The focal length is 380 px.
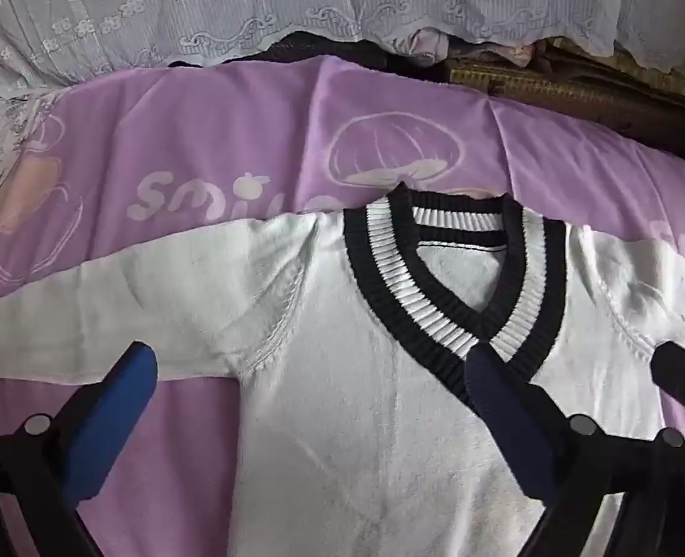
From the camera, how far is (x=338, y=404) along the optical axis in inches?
9.90

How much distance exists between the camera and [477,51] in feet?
1.704

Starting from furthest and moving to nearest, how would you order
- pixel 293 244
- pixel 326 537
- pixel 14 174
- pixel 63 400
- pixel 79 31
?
1. pixel 79 31
2. pixel 14 174
3. pixel 293 244
4. pixel 63 400
5. pixel 326 537

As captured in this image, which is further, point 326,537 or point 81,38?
point 81,38

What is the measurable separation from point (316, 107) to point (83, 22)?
516mm

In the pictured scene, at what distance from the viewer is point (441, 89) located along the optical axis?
0.469 m

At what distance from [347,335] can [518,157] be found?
0.296m

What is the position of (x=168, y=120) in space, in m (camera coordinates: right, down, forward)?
(-0.228, -0.206, 0.426)

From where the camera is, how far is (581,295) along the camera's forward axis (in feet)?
0.986

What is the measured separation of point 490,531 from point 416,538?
49 mm

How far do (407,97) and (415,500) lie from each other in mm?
454

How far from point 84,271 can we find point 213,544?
26.5cm

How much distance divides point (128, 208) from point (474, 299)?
13.95 inches

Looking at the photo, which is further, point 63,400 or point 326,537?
point 63,400

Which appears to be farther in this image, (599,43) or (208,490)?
(599,43)

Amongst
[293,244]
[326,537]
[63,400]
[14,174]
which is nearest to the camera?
[326,537]

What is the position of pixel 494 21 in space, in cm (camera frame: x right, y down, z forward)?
(25.2, -39.4, 45.4)

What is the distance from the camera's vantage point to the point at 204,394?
252mm

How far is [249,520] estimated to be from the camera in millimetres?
199

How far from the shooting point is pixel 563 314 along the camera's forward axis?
290 millimetres

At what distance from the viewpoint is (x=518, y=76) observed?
20.80 inches

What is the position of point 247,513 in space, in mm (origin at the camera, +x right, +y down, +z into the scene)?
(-57, 153, 202)

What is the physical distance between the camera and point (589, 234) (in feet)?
1.106
